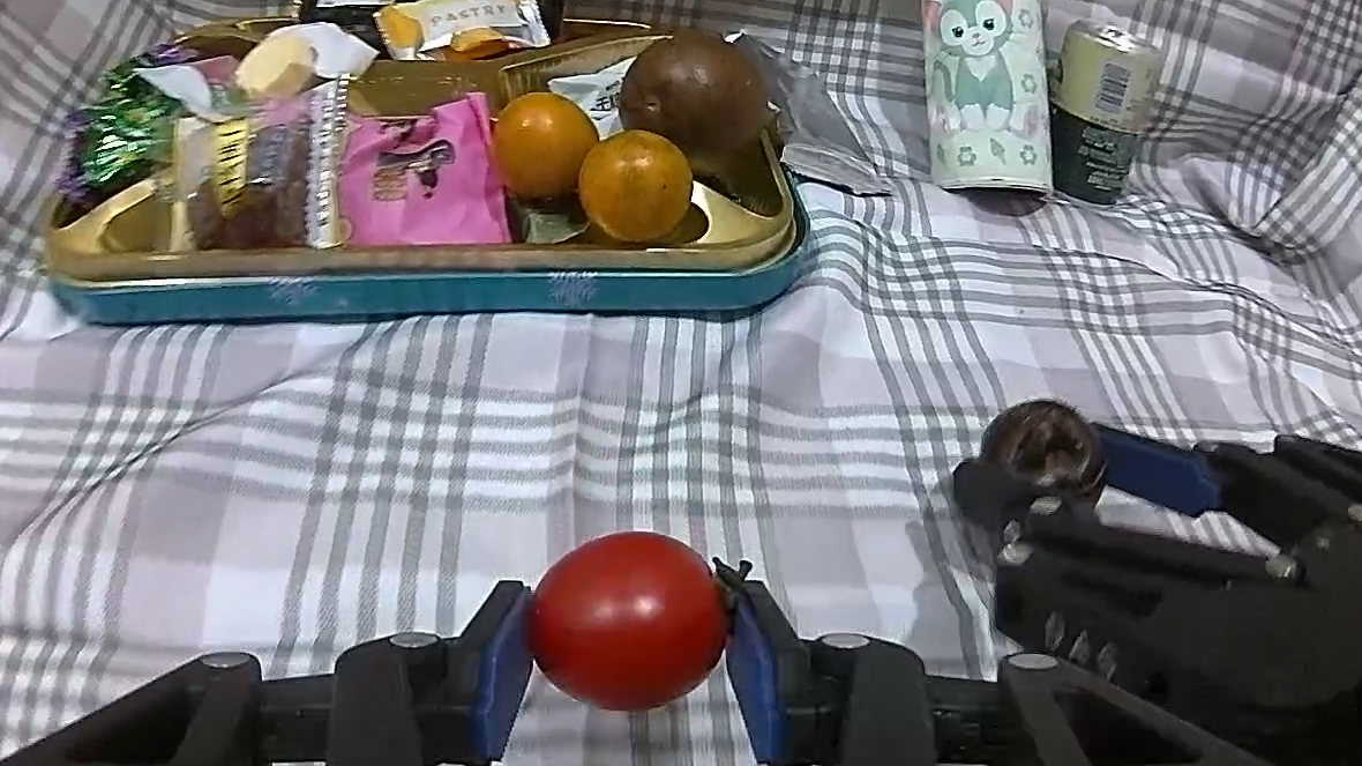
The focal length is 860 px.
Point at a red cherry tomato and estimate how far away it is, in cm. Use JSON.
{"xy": [629, 622], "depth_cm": 13.6}
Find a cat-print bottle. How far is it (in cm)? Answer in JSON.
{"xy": [981, 36], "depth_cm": 37.3}
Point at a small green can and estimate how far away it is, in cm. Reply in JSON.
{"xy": [1105, 111], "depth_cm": 39.1}
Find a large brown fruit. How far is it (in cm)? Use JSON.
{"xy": [695, 94], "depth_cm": 32.1}
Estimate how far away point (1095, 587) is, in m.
0.156
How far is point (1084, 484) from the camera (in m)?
0.224
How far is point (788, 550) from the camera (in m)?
0.257
